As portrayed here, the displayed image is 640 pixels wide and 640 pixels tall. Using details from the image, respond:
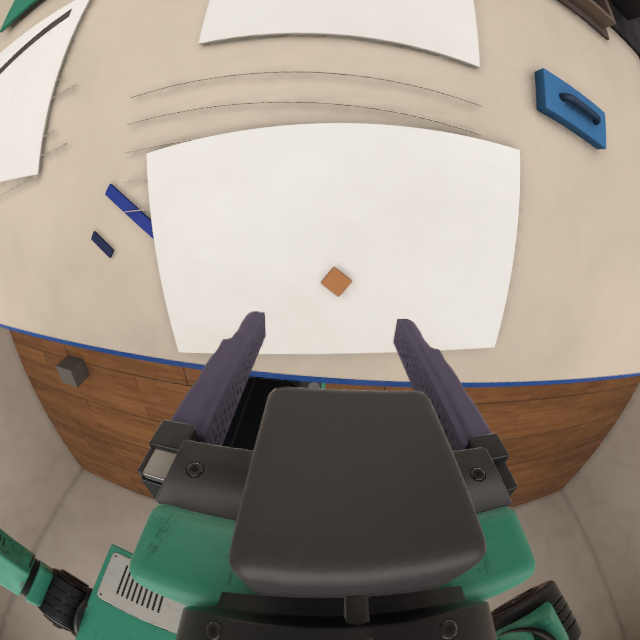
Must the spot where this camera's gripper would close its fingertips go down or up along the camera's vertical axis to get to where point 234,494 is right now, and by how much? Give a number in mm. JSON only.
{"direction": "down", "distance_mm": 32}

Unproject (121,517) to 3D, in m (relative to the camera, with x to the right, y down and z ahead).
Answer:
(-1.948, 1.938, 1.673)

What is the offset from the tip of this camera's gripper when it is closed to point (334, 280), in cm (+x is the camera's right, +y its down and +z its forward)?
(0.7, -4.3, 9.4)

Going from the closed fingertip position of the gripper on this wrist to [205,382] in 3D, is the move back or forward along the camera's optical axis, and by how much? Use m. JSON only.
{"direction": "back", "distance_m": 0.071}

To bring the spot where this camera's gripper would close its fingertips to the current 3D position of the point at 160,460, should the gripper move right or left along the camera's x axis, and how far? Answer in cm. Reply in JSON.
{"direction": "left", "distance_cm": 5.1}

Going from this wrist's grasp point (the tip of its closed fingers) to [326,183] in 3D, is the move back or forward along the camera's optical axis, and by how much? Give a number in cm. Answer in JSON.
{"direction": "forward", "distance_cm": 6.0}

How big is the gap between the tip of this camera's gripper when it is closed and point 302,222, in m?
0.12

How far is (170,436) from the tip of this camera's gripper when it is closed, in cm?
11.7

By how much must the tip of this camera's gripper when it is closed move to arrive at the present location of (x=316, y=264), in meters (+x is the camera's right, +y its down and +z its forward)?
(-0.010, -0.058, 0.093)

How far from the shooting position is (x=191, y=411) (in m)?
0.08

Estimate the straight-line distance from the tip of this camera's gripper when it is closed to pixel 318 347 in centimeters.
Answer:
13.5

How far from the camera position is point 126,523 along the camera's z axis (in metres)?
1.64

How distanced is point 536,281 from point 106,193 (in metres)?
0.54

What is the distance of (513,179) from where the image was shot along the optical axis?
21.2cm

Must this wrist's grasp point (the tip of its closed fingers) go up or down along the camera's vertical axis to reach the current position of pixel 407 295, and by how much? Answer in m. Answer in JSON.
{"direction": "up", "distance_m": 0.030}

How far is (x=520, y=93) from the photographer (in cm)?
17.4

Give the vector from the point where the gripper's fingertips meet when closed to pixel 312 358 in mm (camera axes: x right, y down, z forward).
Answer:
(-16, 41, 152)

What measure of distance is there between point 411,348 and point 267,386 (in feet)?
2.68

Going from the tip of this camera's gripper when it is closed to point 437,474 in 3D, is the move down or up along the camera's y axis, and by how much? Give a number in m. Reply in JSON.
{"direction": "down", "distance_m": 0.017}

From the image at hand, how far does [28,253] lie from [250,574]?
55.9 centimetres
